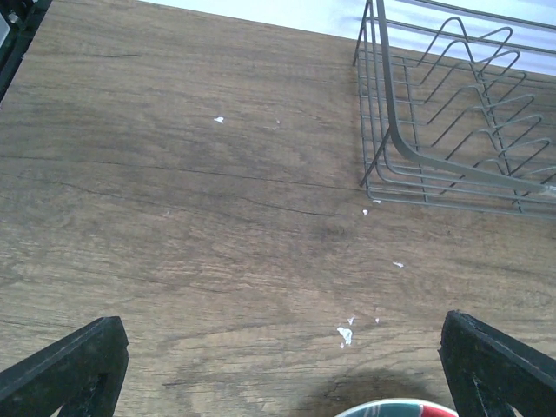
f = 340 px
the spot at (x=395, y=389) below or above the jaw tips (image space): Below.
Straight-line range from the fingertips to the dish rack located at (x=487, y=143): 0.422 meters.
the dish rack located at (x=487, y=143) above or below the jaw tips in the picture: Above.
